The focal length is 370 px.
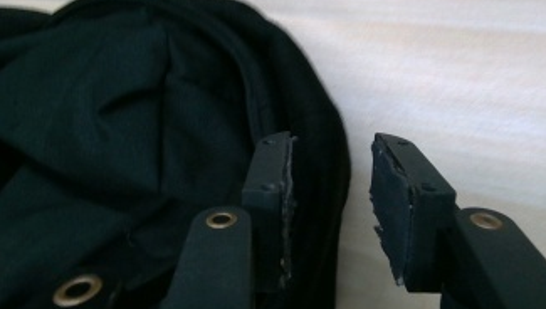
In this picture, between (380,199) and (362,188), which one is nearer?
(380,199)

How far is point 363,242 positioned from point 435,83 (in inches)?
3.20

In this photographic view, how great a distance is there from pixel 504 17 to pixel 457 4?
23 millimetres

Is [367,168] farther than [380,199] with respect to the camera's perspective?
Yes

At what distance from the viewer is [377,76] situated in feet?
0.580

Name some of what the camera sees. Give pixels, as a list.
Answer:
- cap (113, 121)

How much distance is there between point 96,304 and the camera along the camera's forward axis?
56mm

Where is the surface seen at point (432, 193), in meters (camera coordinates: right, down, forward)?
(0.031, 0.008, 0.070)

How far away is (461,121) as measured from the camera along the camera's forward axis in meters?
0.156

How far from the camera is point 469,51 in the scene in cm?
16.4

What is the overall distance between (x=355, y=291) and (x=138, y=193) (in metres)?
0.097

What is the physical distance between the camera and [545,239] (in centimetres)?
13.2

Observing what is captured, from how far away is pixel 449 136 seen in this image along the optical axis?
156 mm

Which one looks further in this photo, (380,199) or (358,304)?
(358,304)

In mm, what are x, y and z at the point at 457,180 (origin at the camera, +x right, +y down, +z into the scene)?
(78, 11, 150)

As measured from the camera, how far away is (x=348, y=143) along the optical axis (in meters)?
0.171

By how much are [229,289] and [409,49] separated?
0.522 ft

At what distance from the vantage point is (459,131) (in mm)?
155
